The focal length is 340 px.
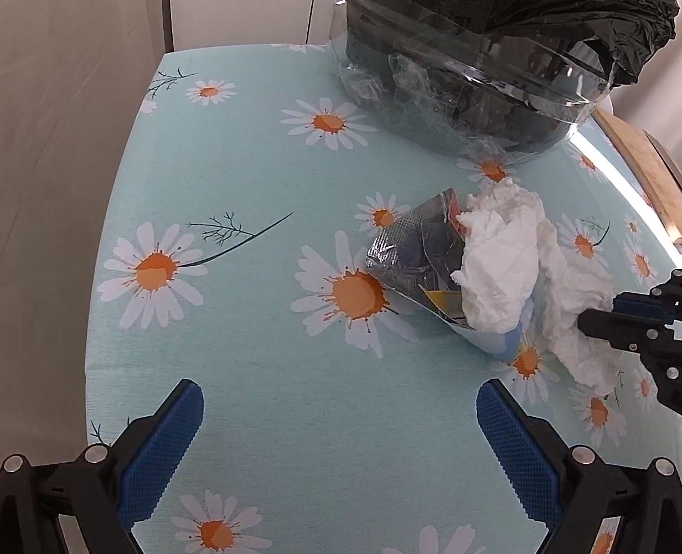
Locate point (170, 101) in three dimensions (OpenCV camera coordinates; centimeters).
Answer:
(-13.5, -14.1, 22.1)

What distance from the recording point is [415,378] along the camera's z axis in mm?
156

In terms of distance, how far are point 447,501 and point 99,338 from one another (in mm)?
185

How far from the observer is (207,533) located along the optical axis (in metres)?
0.106

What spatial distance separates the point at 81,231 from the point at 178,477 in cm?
50.9

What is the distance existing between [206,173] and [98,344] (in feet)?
0.385

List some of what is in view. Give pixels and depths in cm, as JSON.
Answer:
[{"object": "pale blue daisy-print cloth", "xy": [257, 370], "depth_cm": 14.5}]

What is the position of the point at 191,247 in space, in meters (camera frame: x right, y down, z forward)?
(-0.078, -0.016, 0.166)

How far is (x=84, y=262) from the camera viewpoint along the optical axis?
1.472 ft

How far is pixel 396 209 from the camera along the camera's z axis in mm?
202

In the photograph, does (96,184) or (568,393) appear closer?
(568,393)

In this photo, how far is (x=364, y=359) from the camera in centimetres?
15.6

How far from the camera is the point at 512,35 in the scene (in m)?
0.124

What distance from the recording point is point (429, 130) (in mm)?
219

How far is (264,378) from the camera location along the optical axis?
0.472ft

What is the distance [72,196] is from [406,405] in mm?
558

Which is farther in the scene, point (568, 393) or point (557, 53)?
point (568, 393)

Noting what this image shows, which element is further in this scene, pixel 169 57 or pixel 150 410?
pixel 169 57
